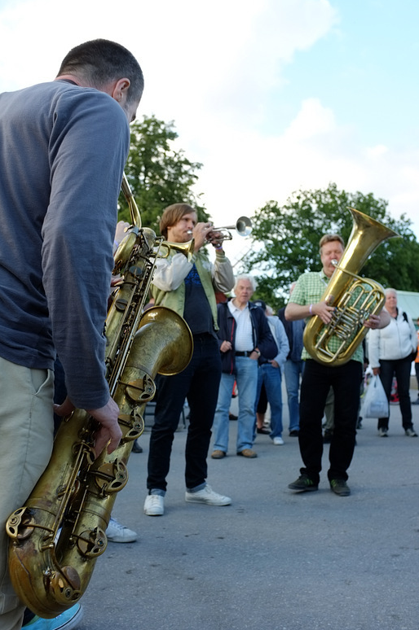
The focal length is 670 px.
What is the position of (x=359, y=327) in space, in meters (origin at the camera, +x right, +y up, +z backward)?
(1.24, -0.11, -5.56)

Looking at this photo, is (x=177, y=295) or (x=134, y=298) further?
(x=177, y=295)

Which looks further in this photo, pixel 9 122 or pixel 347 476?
pixel 347 476

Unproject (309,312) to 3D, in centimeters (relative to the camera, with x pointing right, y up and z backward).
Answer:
(84, 2, -559)

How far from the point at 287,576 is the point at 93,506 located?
188 cm

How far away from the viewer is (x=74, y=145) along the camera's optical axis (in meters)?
1.80

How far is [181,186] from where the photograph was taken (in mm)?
31318

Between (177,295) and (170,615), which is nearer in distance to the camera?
(170,615)

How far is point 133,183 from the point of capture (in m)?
30.5

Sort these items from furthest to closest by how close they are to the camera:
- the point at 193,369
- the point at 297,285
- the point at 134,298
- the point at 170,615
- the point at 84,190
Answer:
the point at 297,285 > the point at 193,369 > the point at 170,615 > the point at 134,298 > the point at 84,190

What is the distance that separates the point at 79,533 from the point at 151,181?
3013cm

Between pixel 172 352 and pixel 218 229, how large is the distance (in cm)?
216

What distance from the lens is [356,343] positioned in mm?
5449

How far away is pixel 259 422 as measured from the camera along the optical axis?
10.5 meters

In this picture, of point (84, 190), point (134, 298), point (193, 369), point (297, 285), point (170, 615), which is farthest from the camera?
point (297, 285)

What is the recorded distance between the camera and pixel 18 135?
1.92m

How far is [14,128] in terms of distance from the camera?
1930 millimetres

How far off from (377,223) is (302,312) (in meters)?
0.97

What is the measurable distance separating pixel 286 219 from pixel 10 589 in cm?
5249

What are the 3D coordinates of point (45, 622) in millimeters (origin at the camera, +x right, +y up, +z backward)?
(-693, -1299, -2815)

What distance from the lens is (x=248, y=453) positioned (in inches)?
303

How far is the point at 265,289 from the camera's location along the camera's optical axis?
164ft

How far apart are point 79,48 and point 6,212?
2.25 ft
